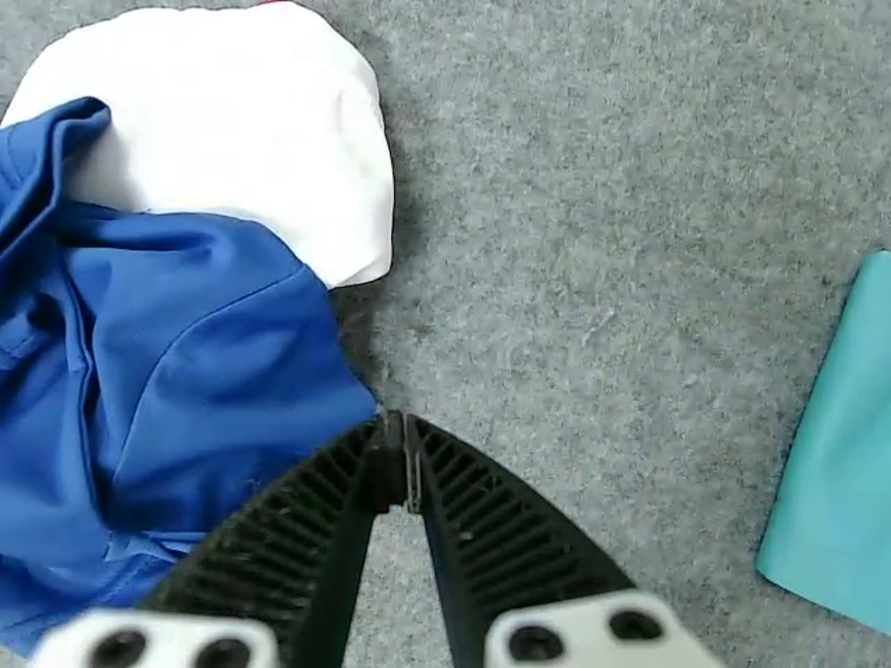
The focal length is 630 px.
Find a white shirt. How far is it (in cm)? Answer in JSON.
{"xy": [238, 125], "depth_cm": 22.8}
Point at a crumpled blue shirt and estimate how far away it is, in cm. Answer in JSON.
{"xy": [181, 362], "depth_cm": 20.6}
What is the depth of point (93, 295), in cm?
20.1
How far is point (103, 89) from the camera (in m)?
0.225
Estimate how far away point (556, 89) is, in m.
0.272
